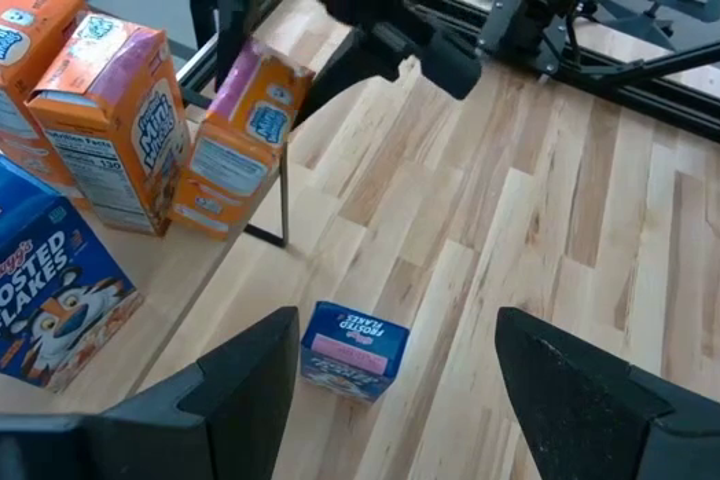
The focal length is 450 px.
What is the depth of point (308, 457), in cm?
39.5
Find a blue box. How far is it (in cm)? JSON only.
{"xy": [28, 300], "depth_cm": 20.2}
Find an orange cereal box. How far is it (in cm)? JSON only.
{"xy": [257, 102], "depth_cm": 24.3}
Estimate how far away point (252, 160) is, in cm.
24.5
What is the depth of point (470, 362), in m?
0.455
